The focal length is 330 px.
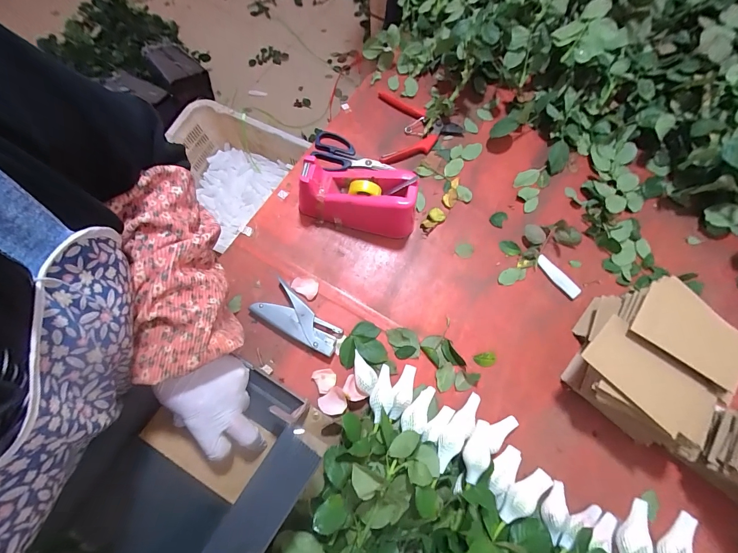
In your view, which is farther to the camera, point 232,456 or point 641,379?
point 641,379

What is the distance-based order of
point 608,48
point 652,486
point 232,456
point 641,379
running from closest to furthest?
point 232,456 → point 641,379 → point 652,486 → point 608,48

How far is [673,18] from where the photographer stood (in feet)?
2.169

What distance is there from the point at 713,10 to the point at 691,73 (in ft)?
0.386

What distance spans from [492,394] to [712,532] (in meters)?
0.360

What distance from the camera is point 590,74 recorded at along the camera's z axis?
0.649 metres

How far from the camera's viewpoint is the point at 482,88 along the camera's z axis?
0.709 metres

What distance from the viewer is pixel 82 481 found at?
36.8cm

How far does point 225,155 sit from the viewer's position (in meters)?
1.326

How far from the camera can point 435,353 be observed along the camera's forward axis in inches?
21.24

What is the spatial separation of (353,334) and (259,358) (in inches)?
6.11

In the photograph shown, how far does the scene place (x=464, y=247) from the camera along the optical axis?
0.607 metres

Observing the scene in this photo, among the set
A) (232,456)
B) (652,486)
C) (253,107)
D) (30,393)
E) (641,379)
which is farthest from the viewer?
(253,107)

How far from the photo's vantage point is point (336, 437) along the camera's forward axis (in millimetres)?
490

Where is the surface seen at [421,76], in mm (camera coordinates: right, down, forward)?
(111, -419, 697)

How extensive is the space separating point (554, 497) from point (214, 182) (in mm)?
1428

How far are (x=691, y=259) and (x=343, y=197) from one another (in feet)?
2.099

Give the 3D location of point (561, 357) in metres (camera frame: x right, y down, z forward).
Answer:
(0.319, 0.135, 0.551)

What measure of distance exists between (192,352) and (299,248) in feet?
1.023

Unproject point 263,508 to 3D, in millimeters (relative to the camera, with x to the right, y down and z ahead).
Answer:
(-102, 224, 321)

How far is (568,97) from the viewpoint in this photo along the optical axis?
0.633 metres

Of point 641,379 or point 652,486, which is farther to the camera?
point 652,486

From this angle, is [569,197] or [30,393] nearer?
[30,393]
